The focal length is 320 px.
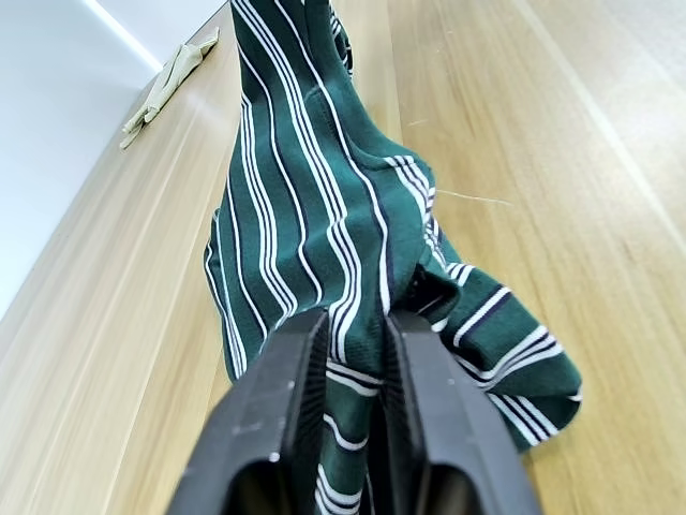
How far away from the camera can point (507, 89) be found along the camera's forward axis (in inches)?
6.78

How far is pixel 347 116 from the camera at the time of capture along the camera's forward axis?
0.19 meters

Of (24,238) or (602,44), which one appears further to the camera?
(24,238)

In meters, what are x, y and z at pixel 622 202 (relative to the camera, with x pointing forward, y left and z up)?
(0.116, -0.098, 0.028)

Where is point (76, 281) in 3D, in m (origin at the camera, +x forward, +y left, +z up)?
(0.438, 0.365, 0.000)

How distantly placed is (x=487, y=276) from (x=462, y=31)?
0.669 feet

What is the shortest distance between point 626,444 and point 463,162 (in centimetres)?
13.1

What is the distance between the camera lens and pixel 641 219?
0.11 metres

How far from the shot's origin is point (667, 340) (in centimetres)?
9.3

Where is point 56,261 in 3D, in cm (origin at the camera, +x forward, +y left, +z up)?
(55.8, 50.2, 3.5)

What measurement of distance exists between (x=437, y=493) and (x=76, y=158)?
3.181 feet

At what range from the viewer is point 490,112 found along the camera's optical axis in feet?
0.56

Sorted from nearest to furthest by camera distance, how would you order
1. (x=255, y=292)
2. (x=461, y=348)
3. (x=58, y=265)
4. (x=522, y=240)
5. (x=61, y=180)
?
(x=461, y=348) → (x=522, y=240) → (x=255, y=292) → (x=58, y=265) → (x=61, y=180)

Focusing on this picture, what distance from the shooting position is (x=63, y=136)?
71.4cm

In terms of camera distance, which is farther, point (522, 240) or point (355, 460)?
point (522, 240)

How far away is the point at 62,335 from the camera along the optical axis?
376 mm

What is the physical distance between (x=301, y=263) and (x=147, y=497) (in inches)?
6.36

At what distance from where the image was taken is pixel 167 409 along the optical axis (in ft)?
0.69

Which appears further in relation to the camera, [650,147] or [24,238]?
[24,238]

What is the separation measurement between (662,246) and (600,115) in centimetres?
6.7

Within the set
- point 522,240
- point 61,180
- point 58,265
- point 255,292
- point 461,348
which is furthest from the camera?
point 61,180

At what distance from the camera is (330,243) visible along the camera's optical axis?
15.5cm

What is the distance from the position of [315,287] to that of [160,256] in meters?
0.25
